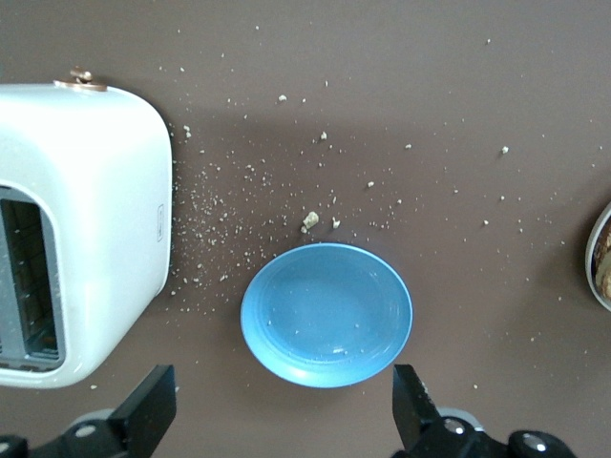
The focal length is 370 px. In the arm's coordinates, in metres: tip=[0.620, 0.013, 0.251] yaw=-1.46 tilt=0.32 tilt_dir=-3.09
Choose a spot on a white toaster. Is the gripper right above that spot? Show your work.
White toaster: pixel (86, 153)
Going straight down, the gripper lands at: (302, 196)
Error right in the image ~ -0.133 m
Error up in the image ~ 0.079 m
Image right, in the arm's axes = (cos(yaw), sin(yaw)) = (cos(-1.46), sin(-1.46)) = (0.111, -0.994)
Image up, in the arm's axes = (-sin(yaw), cos(yaw)) = (0.994, 0.111)
Move = error right * image right + error up * image up = -0.133 * (0.111, -0.994) + 0.079 * (0.994, 0.111) = (0.064, 0.141) m
New position = tip + move = (0.620, 0.013) + (0.064, 0.141) = (0.684, 0.154) m
Distance to move = sqrt(0.064**2 + 0.141**2) = 0.155 m
Lined up (within 0.02 m)? 0.155 >= 0.02, so no
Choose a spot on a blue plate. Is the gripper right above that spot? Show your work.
Blue plate: pixel (327, 307)
Going straight down, the gripper lands at: (302, 196)
Error right in the image ~ 0.027 m
Error up in the image ~ -0.136 m
Image right, in the arm's axes = (cos(yaw), sin(yaw)) = (cos(-1.46), sin(-1.46)) = (0.111, -0.994)
Image up, in the arm's axes = (-sin(yaw), cos(yaw)) = (0.994, 0.111)
Move = error right * image right + error up * image up = 0.027 * (0.111, -0.994) + (-0.136) * (0.994, 0.111) = (-0.132, -0.042) m
New position = tip + move = (0.620, 0.013) + (-0.132, -0.042) = (0.488, -0.029) m
Distance to move = sqrt((-0.132)**2 + (-0.042)**2) = 0.139 m
Lined up (within 0.02 m)? 0.139 >= 0.02, so no
